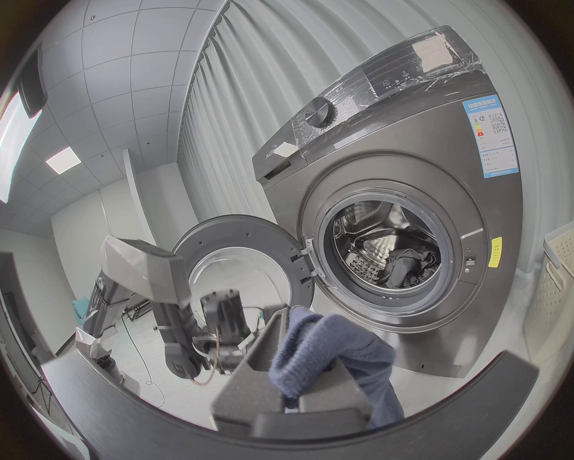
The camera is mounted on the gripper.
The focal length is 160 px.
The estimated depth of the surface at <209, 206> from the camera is 279.7 cm.
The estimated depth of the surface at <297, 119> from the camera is 30.7 cm.
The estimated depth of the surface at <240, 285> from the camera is 40.8 cm.
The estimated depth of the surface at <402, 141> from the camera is 18.8 cm.
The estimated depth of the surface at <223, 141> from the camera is 156.5 cm.
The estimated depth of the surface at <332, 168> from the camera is 30.4 cm.
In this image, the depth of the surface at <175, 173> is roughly 398.1 cm.
